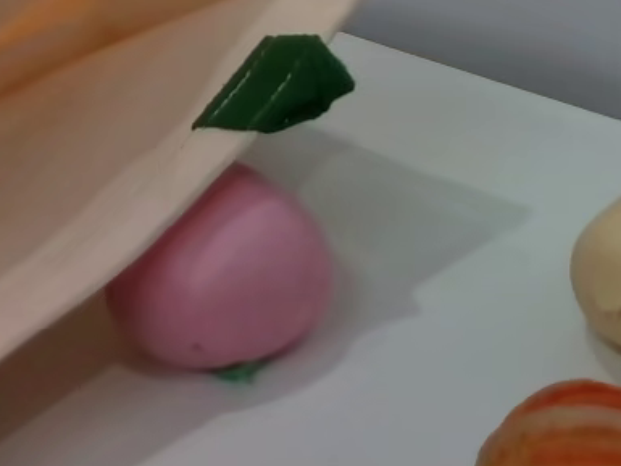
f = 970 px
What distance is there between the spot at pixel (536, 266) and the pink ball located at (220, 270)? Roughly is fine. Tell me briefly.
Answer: Roughly 121 mm in a straight line.
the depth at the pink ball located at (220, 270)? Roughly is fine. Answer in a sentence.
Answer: The depth is 271 mm.
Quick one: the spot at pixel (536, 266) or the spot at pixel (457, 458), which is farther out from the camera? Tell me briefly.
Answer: Probably the spot at pixel (536, 266).
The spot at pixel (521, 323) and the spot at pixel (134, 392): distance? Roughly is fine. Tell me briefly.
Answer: About 122 mm, straight-line.
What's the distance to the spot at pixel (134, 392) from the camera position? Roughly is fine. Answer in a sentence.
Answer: I'd say 303 mm.
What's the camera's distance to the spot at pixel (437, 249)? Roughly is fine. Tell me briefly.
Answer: Estimated at 349 mm.
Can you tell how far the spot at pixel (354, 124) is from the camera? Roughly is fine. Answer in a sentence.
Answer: It's about 437 mm away.
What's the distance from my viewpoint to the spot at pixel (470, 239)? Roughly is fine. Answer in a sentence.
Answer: The camera is 351 mm from the spot at pixel (470, 239).
